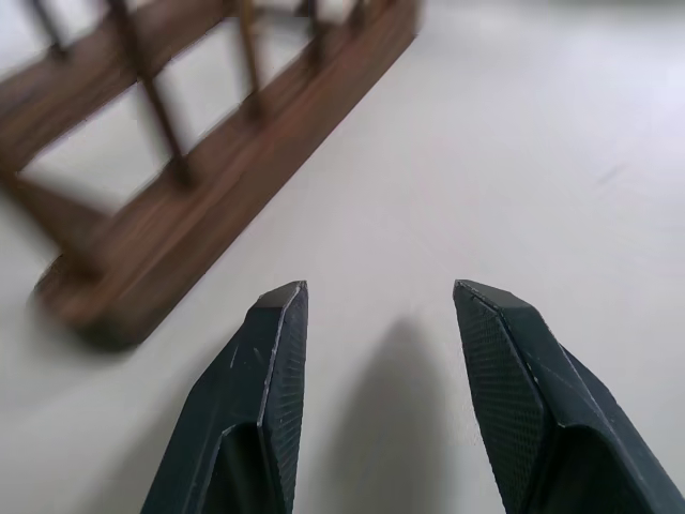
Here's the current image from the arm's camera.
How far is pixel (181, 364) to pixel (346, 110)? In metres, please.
0.127
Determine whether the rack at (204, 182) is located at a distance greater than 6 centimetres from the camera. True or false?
true
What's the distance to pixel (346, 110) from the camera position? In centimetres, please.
18.7
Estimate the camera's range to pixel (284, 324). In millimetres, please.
85
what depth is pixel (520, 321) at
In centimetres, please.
7.5
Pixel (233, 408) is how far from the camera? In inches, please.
2.5
